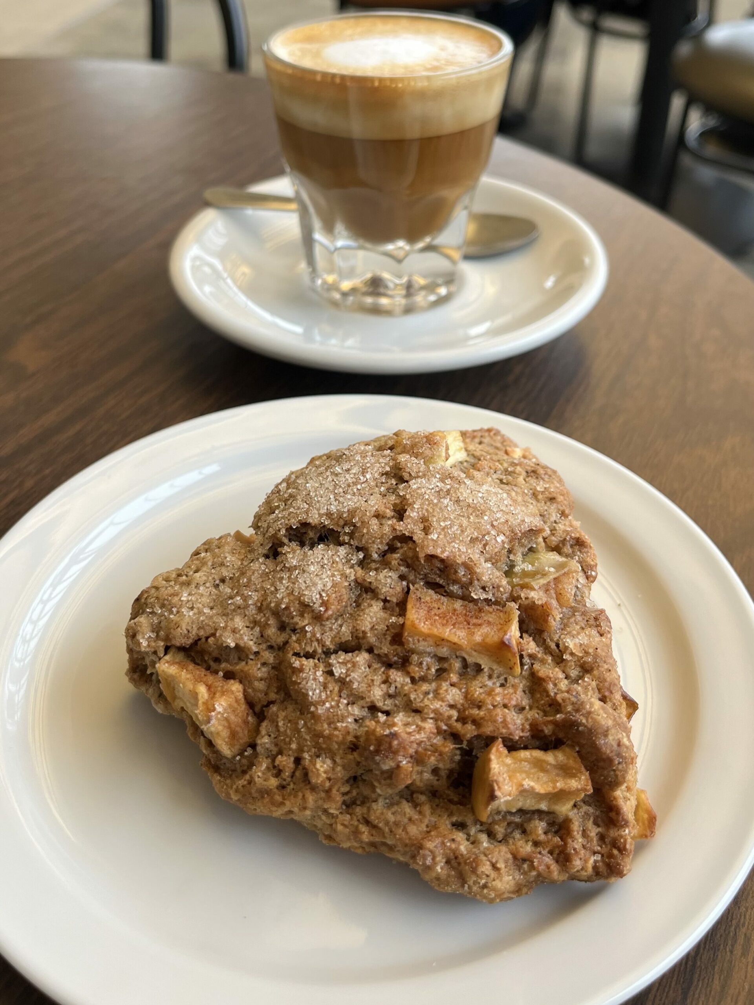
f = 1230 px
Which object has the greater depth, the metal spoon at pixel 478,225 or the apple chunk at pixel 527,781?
the metal spoon
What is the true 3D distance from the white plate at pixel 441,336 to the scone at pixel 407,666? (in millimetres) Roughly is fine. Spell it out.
one hundred fifty-two millimetres
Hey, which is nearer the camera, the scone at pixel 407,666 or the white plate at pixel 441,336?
the scone
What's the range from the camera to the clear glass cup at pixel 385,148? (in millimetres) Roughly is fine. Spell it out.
three hundred sixty-nine millimetres
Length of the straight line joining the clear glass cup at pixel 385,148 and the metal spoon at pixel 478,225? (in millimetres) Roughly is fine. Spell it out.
sixty-seven millimetres
